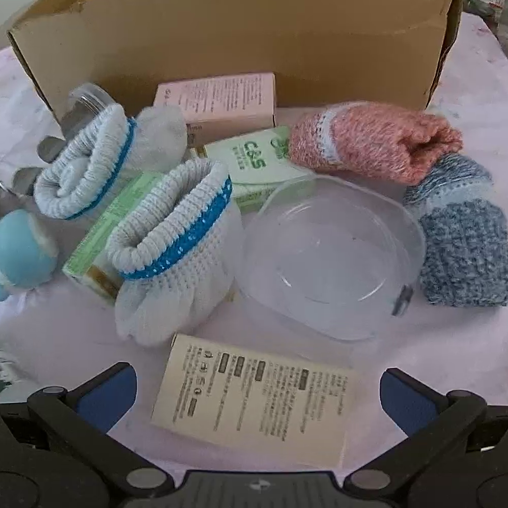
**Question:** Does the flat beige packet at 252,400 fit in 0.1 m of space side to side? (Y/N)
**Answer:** Y

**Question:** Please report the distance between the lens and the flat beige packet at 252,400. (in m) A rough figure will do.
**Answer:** Approximately 0.14 m.

